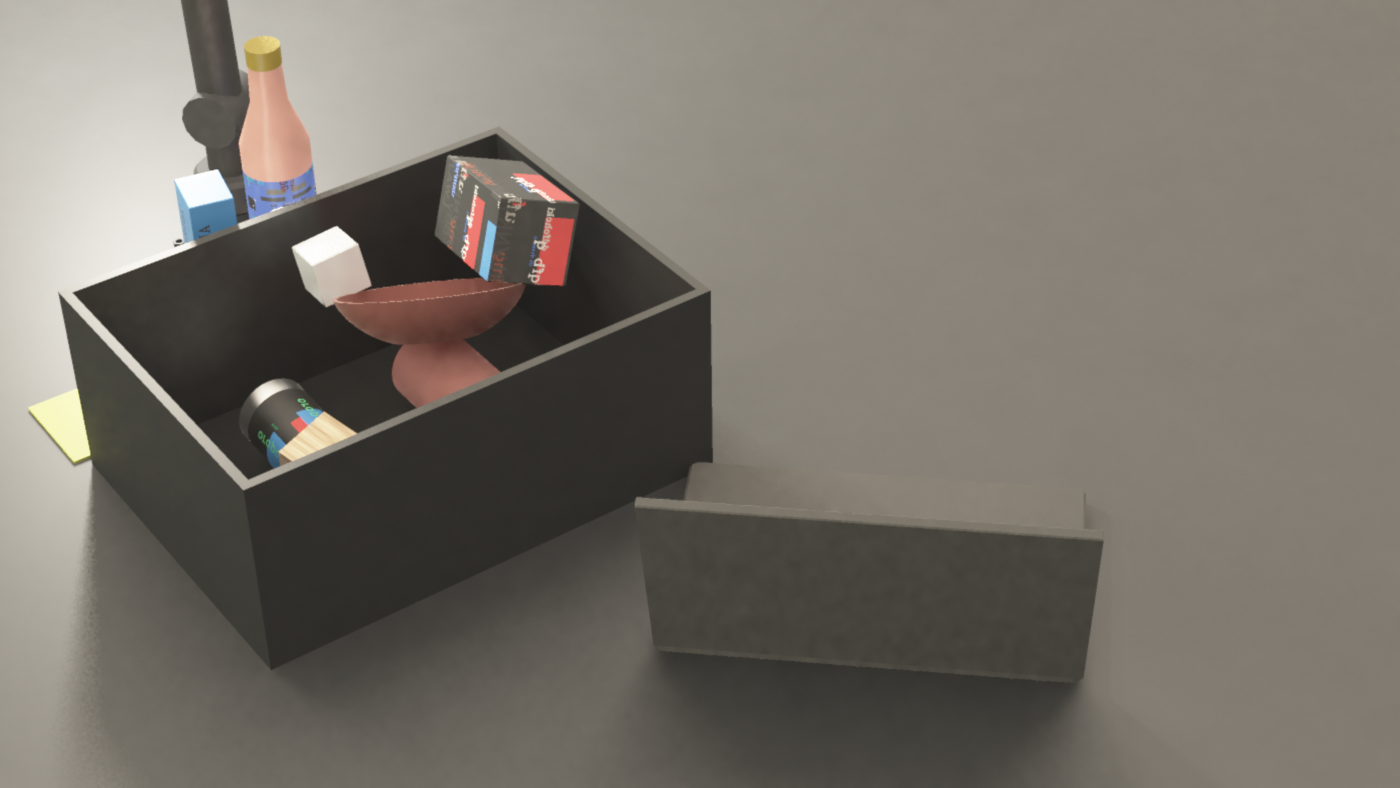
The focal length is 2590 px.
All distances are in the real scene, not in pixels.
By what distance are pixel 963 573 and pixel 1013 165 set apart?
0.755m

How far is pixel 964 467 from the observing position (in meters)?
2.072

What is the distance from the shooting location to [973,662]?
1.865 m

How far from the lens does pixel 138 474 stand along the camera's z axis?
1.990 metres

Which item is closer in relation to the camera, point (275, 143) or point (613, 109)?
point (275, 143)

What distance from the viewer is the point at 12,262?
232.2cm

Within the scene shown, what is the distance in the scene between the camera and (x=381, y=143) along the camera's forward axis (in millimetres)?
2475

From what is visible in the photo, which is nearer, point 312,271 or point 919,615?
point 919,615

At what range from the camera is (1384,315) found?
7.319ft

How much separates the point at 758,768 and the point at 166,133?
101.9cm

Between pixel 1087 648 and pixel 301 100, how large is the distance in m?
1.079

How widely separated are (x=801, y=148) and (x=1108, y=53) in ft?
1.171

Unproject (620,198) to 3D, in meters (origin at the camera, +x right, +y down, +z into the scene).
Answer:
(-0.073, -0.180, 2.393)

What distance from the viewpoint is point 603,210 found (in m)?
2.067

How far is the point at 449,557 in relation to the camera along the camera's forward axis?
1949 millimetres

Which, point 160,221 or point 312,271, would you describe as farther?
point 160,221

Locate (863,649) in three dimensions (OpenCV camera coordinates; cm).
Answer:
(11.8, 18.4, 186.8)
